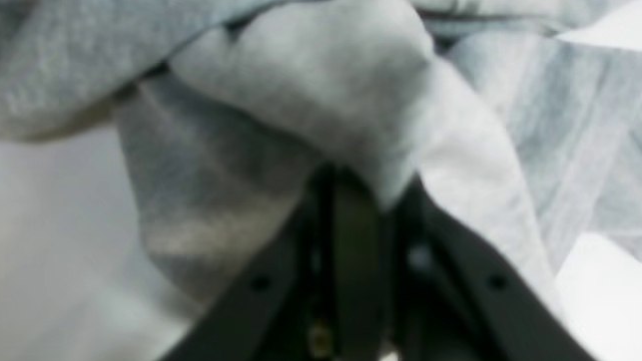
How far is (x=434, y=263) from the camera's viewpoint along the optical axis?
9.3 centimetres

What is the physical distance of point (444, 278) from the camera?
0.290ft

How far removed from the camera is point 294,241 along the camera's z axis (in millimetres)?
95

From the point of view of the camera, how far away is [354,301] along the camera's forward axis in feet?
0.30

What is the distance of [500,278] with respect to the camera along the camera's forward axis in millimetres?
82

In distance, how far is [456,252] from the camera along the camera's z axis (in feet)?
0.29
